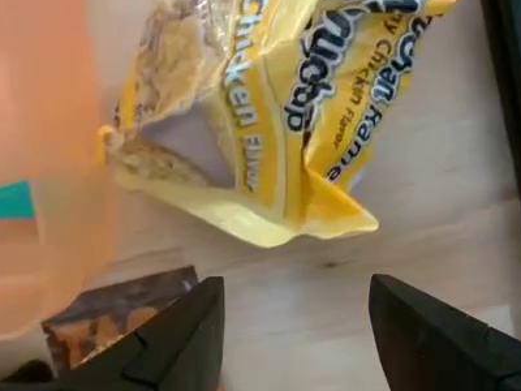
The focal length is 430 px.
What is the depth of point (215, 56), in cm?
13.2
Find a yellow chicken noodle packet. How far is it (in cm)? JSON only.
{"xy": [270, 74], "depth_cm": 12.9}
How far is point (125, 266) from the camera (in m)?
0.201
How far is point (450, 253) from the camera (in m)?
0.187
